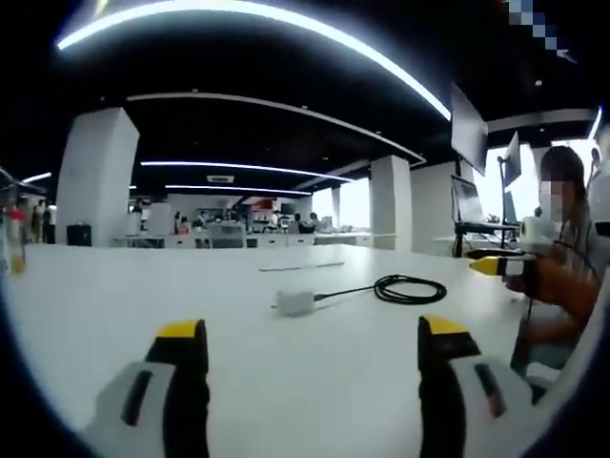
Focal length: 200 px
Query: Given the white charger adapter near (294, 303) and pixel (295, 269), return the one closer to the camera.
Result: white charger adapter near (294, 303)
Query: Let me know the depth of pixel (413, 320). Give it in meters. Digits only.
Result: 0.233
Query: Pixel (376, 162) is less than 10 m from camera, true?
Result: yes
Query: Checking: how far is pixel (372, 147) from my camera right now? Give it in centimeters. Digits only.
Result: 436.2
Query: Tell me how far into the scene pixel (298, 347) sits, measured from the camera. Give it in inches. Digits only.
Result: 7.5
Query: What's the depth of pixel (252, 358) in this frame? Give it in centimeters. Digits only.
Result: 16.6
